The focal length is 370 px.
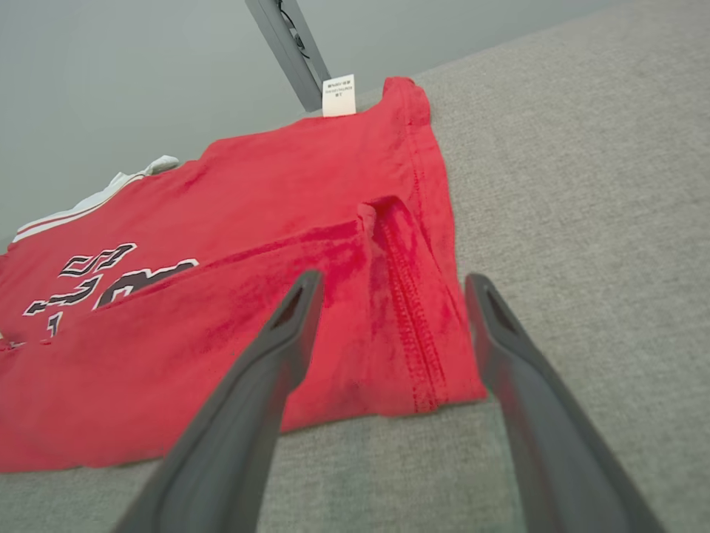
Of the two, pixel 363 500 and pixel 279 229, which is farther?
pixel 279 229

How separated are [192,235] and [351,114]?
0.137m

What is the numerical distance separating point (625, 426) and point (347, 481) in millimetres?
87

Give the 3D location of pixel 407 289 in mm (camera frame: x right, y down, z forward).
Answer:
(21, 9, 147)

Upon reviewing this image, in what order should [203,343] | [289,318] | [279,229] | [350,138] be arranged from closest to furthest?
[289,318] → [203,343] → [279,229] → [350,138]

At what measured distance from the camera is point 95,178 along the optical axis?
0.737 meters

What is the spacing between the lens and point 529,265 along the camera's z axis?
0.445 feet

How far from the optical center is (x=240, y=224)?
23.1 centimetres

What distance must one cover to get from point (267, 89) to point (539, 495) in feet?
2.114

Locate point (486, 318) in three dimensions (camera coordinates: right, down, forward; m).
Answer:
(0.032, 0.013, 0.085)

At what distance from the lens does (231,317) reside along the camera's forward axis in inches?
6.28

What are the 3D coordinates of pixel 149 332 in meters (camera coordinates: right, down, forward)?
(-0.089, 0.028, 0.167)

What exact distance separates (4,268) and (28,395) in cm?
23.5

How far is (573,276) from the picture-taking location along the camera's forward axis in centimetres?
12.6

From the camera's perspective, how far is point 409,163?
198 millimetres

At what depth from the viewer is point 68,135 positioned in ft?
2.190

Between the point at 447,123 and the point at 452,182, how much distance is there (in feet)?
0.200

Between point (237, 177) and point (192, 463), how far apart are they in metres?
0.233

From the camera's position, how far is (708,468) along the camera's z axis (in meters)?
0.082

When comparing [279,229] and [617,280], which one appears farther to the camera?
[279,229]

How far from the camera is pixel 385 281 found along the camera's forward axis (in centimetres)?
15.0

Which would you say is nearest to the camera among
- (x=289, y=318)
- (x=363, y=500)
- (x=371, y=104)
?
(x=289, y=318)

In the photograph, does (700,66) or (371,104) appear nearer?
(700,66)
